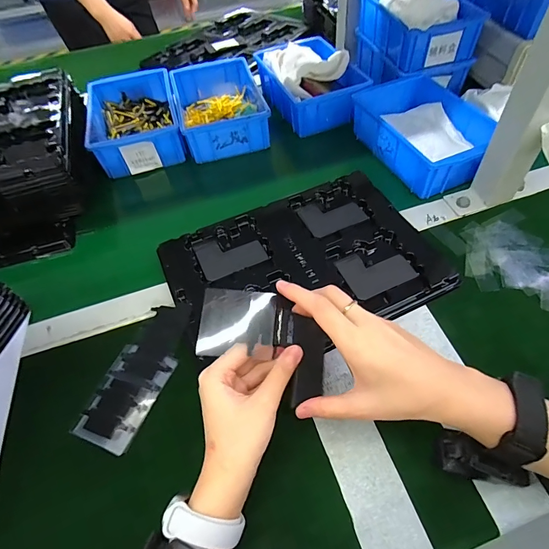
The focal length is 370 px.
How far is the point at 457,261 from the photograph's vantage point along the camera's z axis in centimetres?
43.1

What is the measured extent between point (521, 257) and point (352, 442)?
0.307 metres

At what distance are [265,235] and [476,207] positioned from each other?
0.284m

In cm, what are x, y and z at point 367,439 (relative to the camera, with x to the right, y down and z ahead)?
(8.4, 14.9, 32.4)

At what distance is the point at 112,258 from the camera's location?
0.648 m

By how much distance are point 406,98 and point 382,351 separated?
0.501 m

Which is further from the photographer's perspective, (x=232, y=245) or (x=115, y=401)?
(x=232, y=245)

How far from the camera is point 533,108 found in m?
0.373

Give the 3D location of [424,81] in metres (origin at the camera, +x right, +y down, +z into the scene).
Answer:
(0.237, -0.303, 0.577)

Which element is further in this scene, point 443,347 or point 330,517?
point 443,347

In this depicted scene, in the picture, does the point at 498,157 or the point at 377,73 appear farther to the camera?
the point at 377,73

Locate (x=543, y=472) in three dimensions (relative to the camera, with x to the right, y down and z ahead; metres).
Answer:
(0.204, 0.150, 0.264)

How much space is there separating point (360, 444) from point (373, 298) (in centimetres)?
15.0

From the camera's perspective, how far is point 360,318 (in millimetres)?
274

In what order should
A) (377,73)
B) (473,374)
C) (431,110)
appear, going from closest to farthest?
1. (473,374)
2. (431,110)
3. (377,73)

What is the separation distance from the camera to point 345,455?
0.318 meters

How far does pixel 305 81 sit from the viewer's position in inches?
25.34

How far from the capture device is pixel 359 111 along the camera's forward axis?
1.846 ft

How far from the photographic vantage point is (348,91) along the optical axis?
57.6cm

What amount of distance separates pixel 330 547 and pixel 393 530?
52mm

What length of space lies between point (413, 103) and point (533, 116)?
257 millimetres

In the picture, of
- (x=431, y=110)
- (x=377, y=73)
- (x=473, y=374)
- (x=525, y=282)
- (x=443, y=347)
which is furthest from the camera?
(x=377, y=73)

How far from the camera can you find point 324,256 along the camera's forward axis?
432mm
